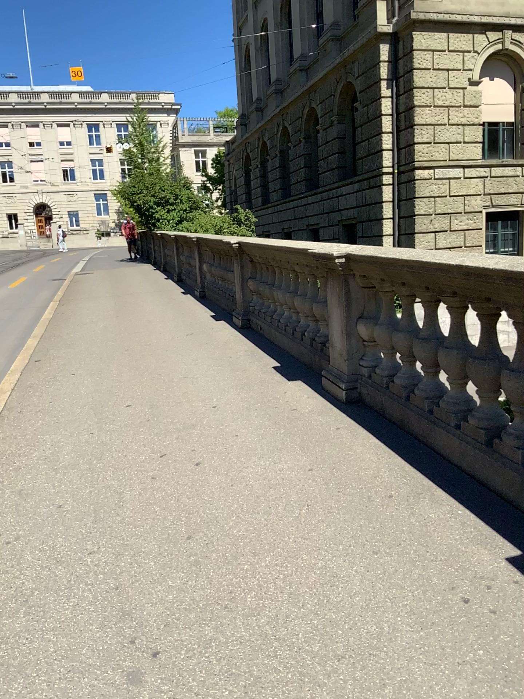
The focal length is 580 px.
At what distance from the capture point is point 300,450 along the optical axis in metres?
3.39

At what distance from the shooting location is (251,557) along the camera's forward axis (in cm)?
238

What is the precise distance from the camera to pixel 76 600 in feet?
7.19

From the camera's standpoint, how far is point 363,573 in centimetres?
220

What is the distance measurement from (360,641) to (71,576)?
47.0 inches

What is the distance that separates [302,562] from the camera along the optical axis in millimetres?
2309

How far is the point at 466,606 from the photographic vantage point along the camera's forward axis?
6.49ft

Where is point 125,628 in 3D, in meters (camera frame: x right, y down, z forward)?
(-0.48, 0.97, 2.02)

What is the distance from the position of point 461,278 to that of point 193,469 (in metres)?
1.73

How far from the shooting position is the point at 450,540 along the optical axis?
236 cm

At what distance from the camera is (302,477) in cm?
304

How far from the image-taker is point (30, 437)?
13.1 ft

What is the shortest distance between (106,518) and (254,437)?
45.0 inches

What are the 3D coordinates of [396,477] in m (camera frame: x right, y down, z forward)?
(0.67, 0.65, 2.92)

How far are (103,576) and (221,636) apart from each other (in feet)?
2.08

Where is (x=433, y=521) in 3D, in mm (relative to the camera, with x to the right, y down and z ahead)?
(736, 750, 2508)

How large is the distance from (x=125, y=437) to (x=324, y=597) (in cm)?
210
